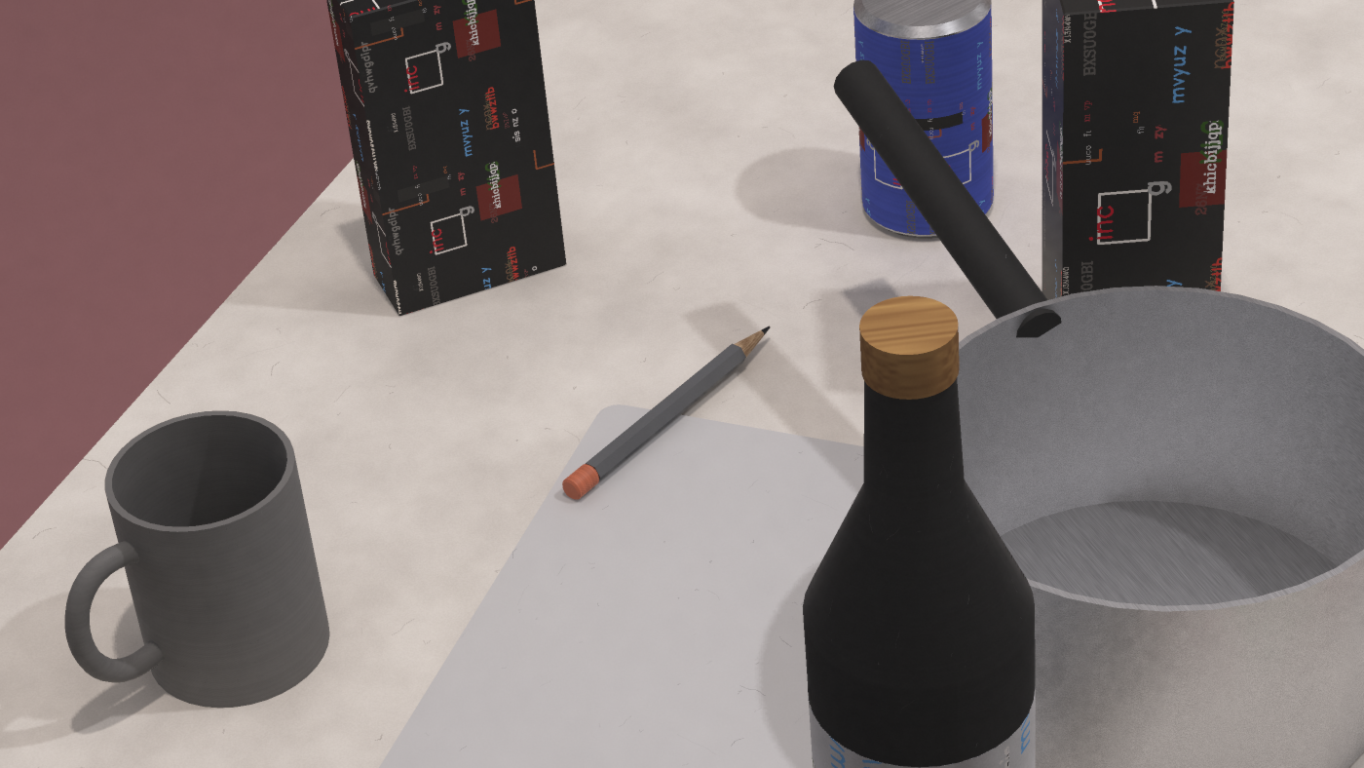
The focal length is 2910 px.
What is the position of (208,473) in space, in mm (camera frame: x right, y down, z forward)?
(-201, 38, 1233)

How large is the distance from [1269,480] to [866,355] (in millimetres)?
405

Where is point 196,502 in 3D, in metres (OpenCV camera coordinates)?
(-0.207, 0.051, 1.240)

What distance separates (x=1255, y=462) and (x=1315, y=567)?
5.1 centimetres

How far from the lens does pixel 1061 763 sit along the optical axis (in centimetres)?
111.3

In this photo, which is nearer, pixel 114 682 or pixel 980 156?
pixel 114 682

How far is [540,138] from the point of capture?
4.601 feet

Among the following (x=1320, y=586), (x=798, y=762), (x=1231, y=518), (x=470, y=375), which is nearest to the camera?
(x=1320, y=586)

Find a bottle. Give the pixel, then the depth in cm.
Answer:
[918, 580], 91.5 cm

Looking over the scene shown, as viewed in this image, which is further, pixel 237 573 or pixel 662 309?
pixel 662 309

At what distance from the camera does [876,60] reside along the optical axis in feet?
4.562

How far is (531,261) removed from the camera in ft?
4.726

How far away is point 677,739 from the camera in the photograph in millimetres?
1177

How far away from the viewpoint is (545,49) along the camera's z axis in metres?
1.618

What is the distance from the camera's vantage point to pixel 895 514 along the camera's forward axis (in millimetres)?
910

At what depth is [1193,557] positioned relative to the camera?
123.4 cm

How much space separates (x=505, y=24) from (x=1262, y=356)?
39.2 centimetres

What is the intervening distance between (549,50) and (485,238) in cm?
22.8

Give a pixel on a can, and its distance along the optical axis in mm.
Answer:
(935,91), 1389 mm
